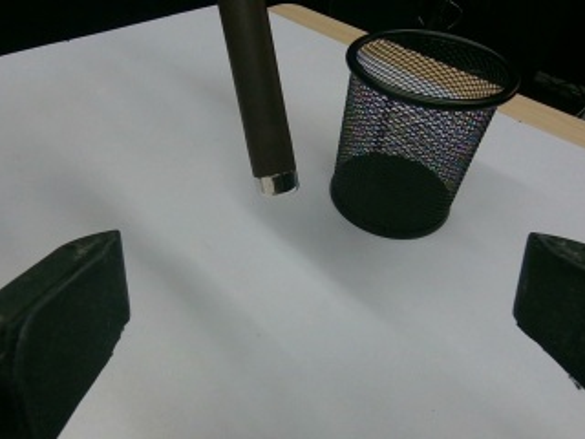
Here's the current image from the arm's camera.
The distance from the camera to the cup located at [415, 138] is 20.1 cm.
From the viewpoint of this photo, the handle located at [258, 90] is 15.3 cm away.
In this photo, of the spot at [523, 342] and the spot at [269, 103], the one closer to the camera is the spot at [269, 103].
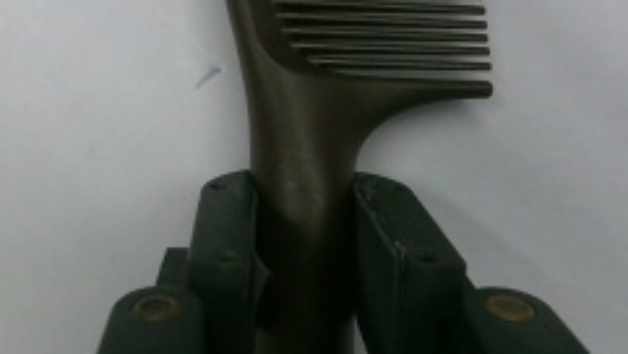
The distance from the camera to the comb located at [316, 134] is 8.6 cm.
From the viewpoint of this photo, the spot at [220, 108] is 11.2 cm away.
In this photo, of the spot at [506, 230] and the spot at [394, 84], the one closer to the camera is the spot at [394, 84].
